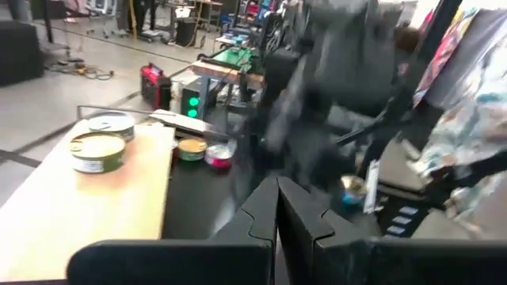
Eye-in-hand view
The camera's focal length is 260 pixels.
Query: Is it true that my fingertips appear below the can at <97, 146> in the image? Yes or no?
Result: Yes.
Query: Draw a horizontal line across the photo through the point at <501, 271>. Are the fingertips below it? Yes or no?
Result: No.
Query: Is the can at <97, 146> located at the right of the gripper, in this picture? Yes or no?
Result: No.
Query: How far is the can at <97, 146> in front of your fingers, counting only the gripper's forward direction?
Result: ~31 cm.
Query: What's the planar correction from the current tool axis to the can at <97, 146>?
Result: 28 cm to the left; 10 cm down.
